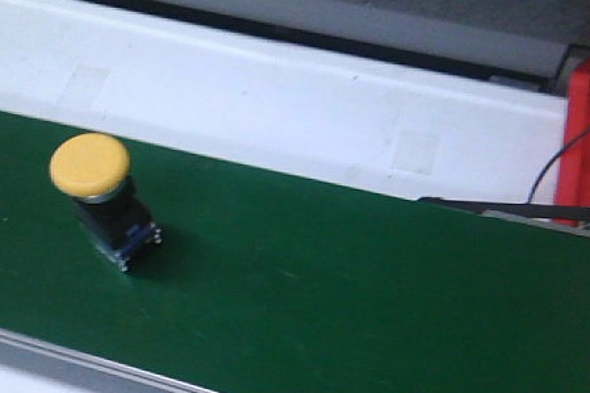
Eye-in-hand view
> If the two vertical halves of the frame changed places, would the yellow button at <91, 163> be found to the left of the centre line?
no
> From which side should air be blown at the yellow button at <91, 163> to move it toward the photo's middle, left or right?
left
